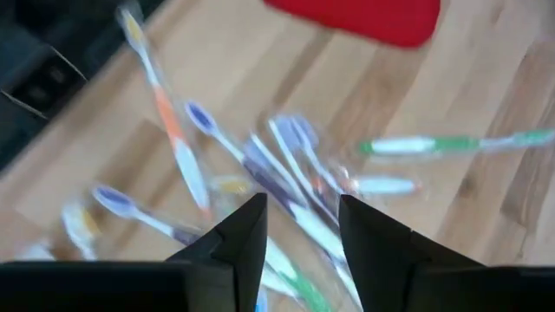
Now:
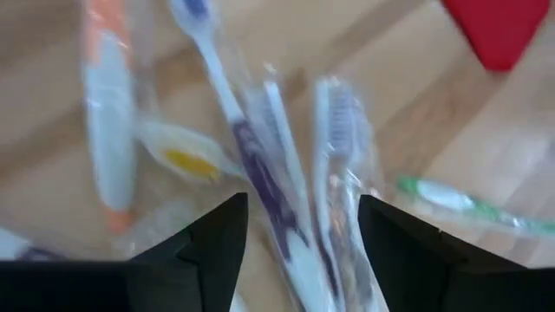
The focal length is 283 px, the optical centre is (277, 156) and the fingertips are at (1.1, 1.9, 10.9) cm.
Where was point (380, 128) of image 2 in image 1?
[330, 122]
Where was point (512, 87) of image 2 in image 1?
[435, 54]
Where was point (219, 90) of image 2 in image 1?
[232, 151]
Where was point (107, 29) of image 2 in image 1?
[176, 136]
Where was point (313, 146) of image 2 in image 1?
[282, 152]
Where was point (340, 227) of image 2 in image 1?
[320, 187]
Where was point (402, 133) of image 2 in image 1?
[350, 117]
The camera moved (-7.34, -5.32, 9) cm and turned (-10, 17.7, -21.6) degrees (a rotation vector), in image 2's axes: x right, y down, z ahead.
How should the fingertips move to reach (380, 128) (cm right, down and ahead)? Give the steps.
Match in image 1: (330, 122)
Lens distortion: small
Without the rotation = (330, 122) rotated by (10, -17.7, 21.6) degrees = (262, 78)
Shift in x = 262 − 380 = -118 px
Pixels from centre = 262 − 277 = -15 px
Depth = (focal length × move right − pixels from centre × move ahead) / shift = (283 × (-7.34) − (-15) × 9) / (-118) = (-2077.22 − (-135)) / (-118) = -1942.22 / (-118) = 16.5 cm
Right of the camera = (x − centre x) × depth / focal length = (380 − 277) × 16.5 / 283 = 6.0 cm
Down from the camera = (y − centre y) × depth / focal length = (128 − 156) × 16.5 / 283 = -1.6 cm
From the fingertips = (right, down, depth) − fingertips = (6.0, -1.6, 16.5) − (1.1, 1.9, 10.9) = (4.9, -3.5, 5.6) cm
Would closing now pinch that exact spot? no
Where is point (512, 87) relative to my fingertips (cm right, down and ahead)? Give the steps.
Match in image 1: (435, 54)
Lens distortion: small
Without the rotation = (435, 54) rotated by (10, -17.7, 21.6) degrees = (374, 60)
Shift in x = 374 − 512 = -138 px
Pixels from centre = 374 − 277 = 97 px
Depth = (focal length × move right − pixels from centre × move ahead) / shift = (283 × (-7.34) − 97 × 9) / (-138) = (-2077.22 − 873) / (-138) = -2950.22 / (-138) = 21.4 cm
Right of the camera ≈ 17.9 cm
Down from the camera ≈ -5.3 cm
From the fingertips = (right, down, depth) − fingertips = (17.9, -5.3, 21.4) − (1.1, 1.9, 10.9) = (16.8, -7.2, 10.5) cm
Would closing now pinch that exact spot? no
